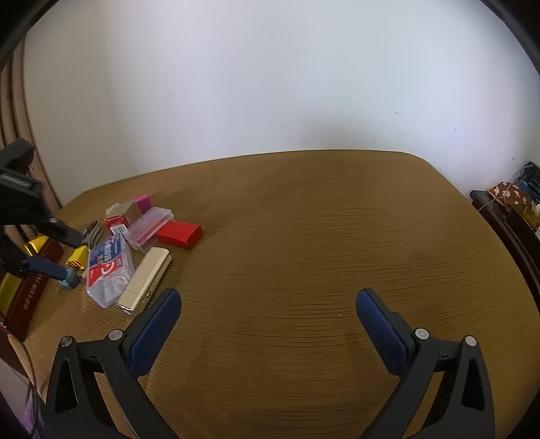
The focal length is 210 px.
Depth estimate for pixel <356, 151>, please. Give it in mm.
Approximately 458mm.
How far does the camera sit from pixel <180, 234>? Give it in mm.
Approximately 253mm.
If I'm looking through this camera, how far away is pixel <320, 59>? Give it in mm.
Approximately 320mm.
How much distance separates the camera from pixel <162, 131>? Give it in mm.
Approximately 443mm.
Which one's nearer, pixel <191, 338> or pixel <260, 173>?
Pixel <191, 338>.
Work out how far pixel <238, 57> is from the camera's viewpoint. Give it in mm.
Approximately 329mm.
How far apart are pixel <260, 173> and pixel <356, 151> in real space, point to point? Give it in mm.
Approximately 249mm.
